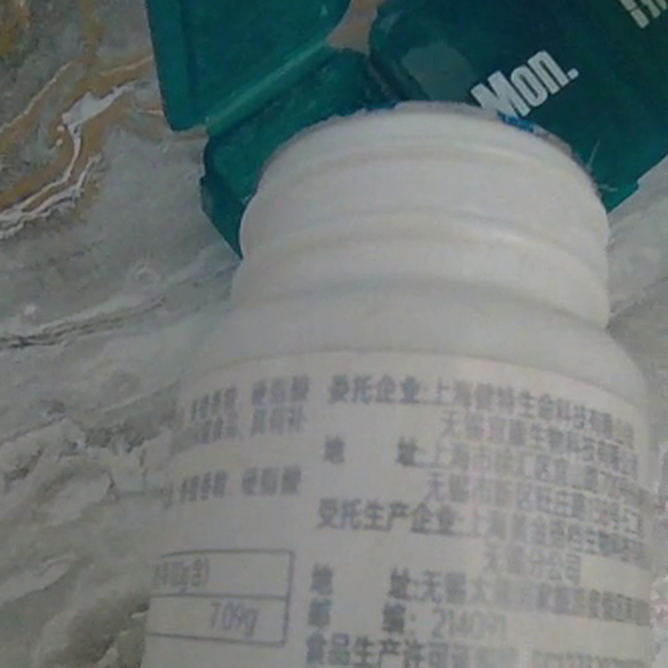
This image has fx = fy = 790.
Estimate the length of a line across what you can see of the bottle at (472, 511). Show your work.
True size: about 4.0 cm
Endpoints: (165, 510), (646, 513)
Apparent size = sqrt((646 - 165)^2 + (513 - 510)^2) = 481 px
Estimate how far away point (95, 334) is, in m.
0.116
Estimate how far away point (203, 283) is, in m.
0.119
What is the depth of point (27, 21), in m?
0.118
